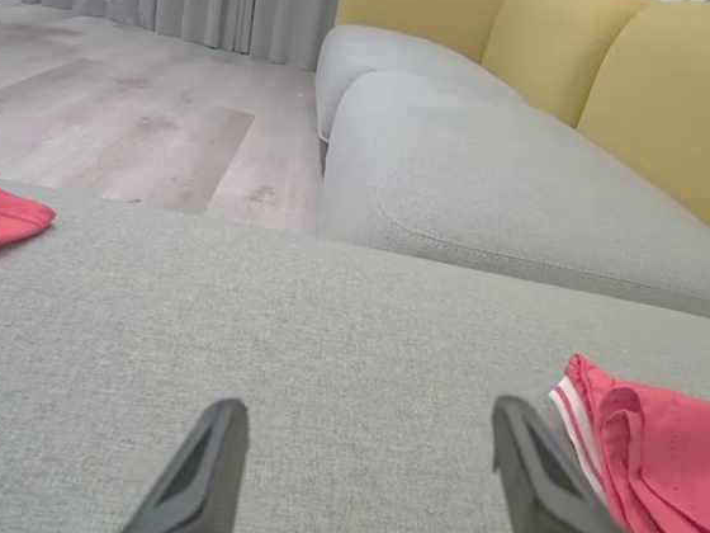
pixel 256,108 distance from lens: 2498 mm
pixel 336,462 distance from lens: 232 mm
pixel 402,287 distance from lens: 398 mm
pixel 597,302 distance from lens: 466 mm
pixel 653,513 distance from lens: 211 mm
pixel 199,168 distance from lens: 1705 mm
